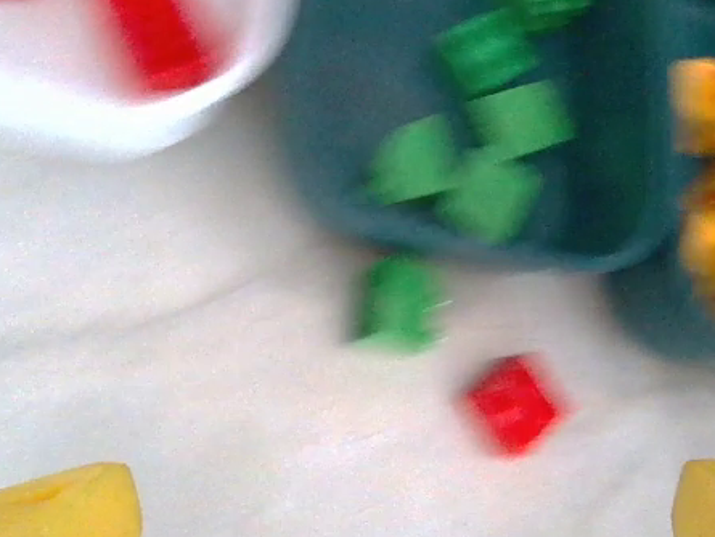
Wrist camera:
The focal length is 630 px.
how much do i slide the jaws over and up or down so they're lined up on the shallow white plastic bin located at x=89, y=127 Left 10.0cm and up 2.2cm
Advance the TCP 30cm along its approach direction: would it remain short of the shallow white plastic bin located at x=89, y=127? Write 1 for yes and 0 for no. 0
